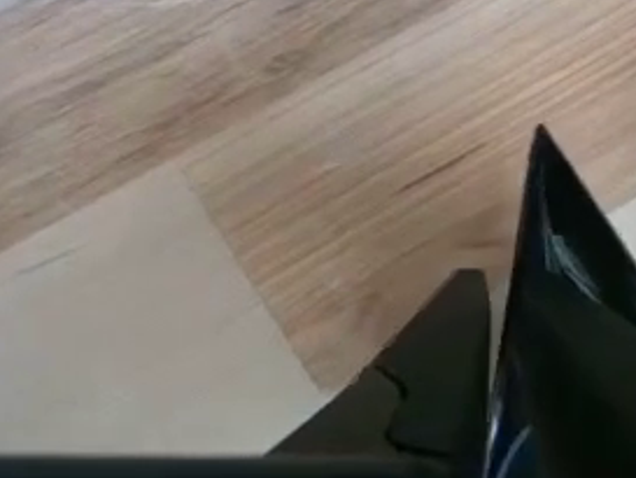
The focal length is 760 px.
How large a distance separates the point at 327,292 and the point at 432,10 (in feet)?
0.155

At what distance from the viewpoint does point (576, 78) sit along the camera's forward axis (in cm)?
12.0

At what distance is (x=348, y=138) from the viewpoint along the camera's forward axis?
0.383 ft

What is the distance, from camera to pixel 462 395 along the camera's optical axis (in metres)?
0.068

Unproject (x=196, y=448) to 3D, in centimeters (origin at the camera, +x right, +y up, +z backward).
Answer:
(-1.8, -3.2, -12.3)

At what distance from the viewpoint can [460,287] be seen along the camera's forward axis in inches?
3.83

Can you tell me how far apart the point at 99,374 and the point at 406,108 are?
6.1cm

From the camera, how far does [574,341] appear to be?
3.10 inches

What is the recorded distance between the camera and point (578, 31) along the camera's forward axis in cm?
11.8

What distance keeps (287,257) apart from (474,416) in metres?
0.055

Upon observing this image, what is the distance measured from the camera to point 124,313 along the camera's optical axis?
118 mm

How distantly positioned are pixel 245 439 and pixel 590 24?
0.087 meters

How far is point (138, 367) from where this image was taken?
11.9 centimetres

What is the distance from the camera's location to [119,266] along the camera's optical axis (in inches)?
4.58

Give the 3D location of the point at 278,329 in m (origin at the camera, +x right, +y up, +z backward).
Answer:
(-0.006, -0.014, -0.121)

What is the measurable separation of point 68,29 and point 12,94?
1.2cm

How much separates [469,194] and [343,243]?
2.2 cm

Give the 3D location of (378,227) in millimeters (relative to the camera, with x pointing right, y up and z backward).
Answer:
(10, 2, -120)
